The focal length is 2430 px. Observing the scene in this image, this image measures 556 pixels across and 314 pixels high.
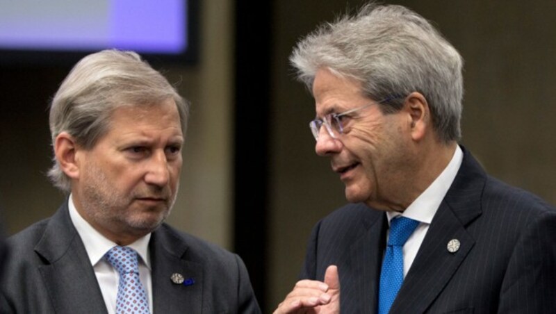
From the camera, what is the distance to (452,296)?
692 cm

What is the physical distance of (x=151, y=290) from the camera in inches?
286

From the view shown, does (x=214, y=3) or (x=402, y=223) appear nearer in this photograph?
(x=402, y=223)

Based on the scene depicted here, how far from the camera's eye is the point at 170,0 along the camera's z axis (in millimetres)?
12844

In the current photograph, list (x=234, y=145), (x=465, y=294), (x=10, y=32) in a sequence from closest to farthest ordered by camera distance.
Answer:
(x=465, y=294)
(x=10, y=32)
(x=234, y=145)

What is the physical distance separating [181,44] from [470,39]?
5.62 feet

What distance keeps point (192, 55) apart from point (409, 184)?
574 centimetres

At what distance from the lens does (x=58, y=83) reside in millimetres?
13031

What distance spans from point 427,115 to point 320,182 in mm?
7765

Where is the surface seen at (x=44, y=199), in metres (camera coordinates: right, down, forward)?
(-1.27, 0.23, 13.15)

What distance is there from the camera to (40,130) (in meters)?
13.1

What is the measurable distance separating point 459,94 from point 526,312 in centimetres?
103

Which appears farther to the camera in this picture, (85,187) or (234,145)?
(234,145)

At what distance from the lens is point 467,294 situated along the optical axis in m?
6.85

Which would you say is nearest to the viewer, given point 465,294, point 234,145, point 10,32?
point 465,294

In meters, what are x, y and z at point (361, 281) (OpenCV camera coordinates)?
(0.25, 0.38, 7.41)

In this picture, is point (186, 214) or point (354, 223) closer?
point (354, 223)

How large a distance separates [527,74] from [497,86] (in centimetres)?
35

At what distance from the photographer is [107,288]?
7.13m

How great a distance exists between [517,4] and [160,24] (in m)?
1.96

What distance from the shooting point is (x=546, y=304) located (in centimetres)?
672

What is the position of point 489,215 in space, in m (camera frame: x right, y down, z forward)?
(0.62, 0.17, 7.07)

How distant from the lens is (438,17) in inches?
544
